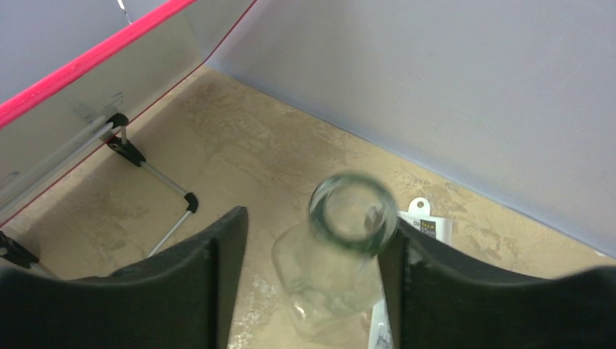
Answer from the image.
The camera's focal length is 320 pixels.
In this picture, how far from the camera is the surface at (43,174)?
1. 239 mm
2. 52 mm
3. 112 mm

1.

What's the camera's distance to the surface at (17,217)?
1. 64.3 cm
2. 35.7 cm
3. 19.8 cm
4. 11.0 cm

2.

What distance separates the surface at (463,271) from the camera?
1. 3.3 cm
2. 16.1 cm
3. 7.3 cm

3.

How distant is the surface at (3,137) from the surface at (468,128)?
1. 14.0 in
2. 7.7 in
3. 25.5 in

1.

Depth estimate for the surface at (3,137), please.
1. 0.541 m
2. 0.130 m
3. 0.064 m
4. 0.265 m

2.

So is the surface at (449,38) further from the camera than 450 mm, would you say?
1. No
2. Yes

1.

